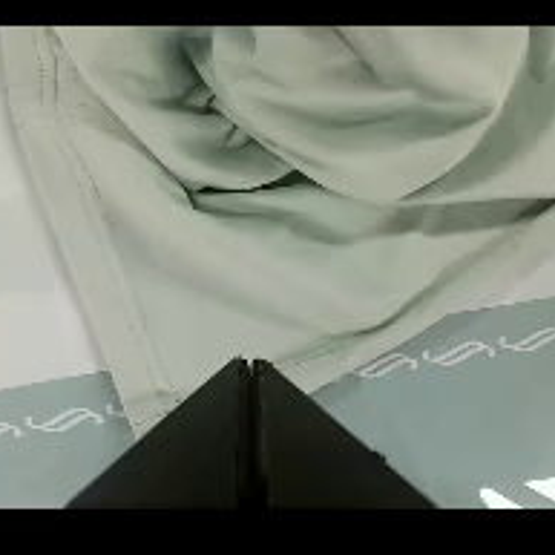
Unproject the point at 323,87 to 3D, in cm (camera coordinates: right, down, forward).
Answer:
(1.8, -7.6, 27.8)

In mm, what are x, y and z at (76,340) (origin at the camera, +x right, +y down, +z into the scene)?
(-85, 27, 289)

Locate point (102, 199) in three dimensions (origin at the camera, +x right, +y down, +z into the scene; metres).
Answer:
(-0.071, -0.032, 0.279)

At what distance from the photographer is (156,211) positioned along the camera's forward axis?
0.281 metres

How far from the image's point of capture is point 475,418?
1.032ft

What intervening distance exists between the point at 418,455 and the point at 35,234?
0.634 ft

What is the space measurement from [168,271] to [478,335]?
0.138 meters

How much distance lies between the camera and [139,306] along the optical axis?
289 millimetres

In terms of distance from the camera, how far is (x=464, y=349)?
1.008 ft

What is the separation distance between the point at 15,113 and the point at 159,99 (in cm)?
5.6

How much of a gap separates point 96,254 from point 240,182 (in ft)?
0.217

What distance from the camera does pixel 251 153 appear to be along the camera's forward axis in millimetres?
281

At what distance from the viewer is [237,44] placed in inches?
10.67

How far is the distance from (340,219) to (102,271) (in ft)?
0.333

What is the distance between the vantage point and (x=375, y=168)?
0.287 meters

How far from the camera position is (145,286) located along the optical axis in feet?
0.942

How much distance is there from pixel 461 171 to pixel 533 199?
0.114 feet

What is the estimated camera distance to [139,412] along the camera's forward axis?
0.299m
